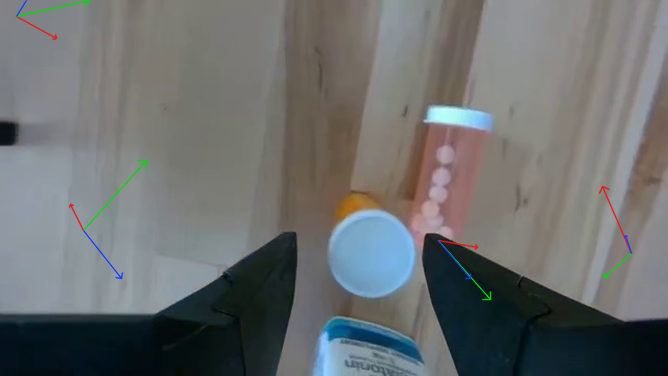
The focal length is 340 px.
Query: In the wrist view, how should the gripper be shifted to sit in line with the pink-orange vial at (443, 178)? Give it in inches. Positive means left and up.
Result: -1.6, +0.3
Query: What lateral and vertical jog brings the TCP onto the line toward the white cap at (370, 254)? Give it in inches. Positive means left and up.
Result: +0.0, -0.1
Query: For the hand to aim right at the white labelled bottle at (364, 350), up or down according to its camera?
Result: down
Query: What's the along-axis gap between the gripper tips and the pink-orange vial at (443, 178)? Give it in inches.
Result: 2.1
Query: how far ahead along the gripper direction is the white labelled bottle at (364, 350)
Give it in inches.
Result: 0.7
